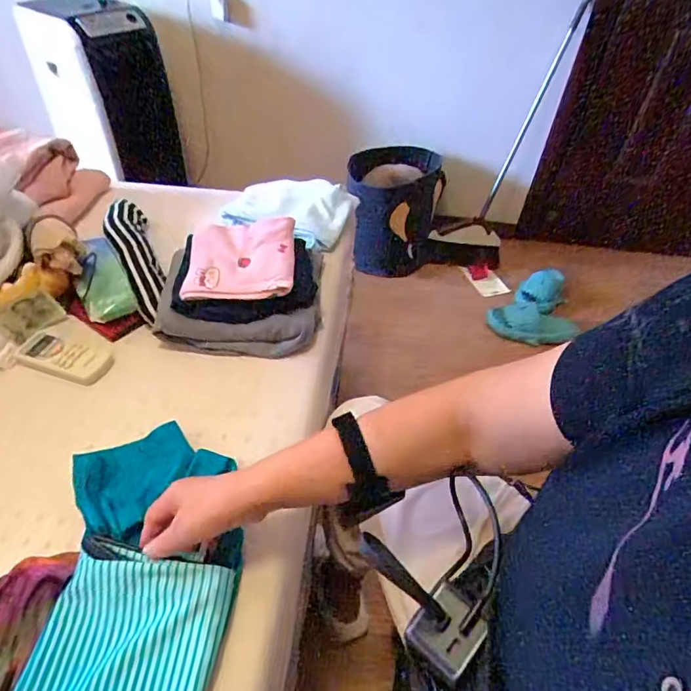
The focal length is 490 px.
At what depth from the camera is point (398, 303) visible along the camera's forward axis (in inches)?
65.50

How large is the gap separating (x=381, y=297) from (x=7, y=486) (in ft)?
4.209

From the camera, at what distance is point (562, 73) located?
4.959 feet

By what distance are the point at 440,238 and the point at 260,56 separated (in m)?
0.951

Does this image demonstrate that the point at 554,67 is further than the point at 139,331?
Yes

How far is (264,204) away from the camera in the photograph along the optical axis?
1009 mm

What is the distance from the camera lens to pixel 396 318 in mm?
1649

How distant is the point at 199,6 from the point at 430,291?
1254mm

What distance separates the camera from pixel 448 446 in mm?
414

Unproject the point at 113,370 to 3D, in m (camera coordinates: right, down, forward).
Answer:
(-0.323, 0.034, 0.675)

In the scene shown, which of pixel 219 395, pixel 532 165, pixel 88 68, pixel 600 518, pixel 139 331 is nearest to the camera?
pixel 600 518

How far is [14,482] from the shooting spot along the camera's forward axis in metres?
0.569

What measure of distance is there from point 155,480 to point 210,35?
5.666 feet

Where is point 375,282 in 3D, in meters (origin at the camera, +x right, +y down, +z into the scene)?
(0.104, -0.218, 1.695)

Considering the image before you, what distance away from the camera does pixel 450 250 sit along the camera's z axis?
1.923 m

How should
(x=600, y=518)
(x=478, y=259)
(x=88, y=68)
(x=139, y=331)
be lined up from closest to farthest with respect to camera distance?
(x=600, y=518)
(x=139, y=331)
(x=88, y=68)
(x=478, y=259)

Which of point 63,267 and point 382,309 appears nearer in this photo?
point 63,267

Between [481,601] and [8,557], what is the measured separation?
1.543 feet

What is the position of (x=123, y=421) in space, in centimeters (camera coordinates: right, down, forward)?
(-28.2, 9.6, 61.8)

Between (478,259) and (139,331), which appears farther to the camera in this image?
(478,259)

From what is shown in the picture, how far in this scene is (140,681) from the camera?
40.0 cm

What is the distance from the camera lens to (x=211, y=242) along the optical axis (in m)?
0.741

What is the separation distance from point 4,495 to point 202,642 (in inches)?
12.22
